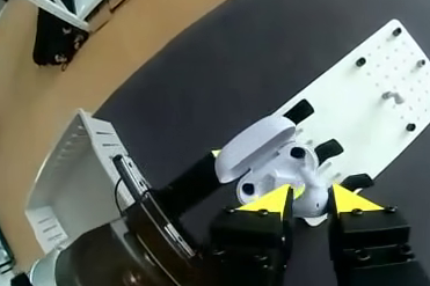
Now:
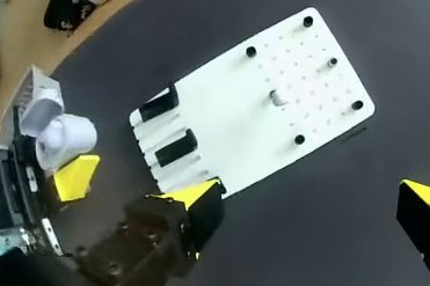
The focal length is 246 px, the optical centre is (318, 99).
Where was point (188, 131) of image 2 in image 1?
[332, 139]
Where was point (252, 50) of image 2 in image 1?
[362, 60]
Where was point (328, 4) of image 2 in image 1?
[403, 13]
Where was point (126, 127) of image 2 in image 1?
hidden
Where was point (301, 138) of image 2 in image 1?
[412, 126]
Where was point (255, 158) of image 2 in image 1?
[379, 150]
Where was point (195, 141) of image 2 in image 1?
[341, 148]
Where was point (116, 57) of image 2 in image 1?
[200, 81]
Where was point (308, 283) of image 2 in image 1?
[422, 245]
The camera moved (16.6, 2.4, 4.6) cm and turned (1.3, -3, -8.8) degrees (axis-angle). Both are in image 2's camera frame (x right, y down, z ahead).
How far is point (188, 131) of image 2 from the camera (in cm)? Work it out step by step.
Same point in image 1: (332, 139)
Lens distortion: too large to triangulate
Depth by eye ≈ 24.0 cm
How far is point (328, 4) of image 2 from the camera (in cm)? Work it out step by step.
Same point in image 1: (403, 13)
Lens distortion: too large to triangulate
Depth by eye ≈ 31.8 cm
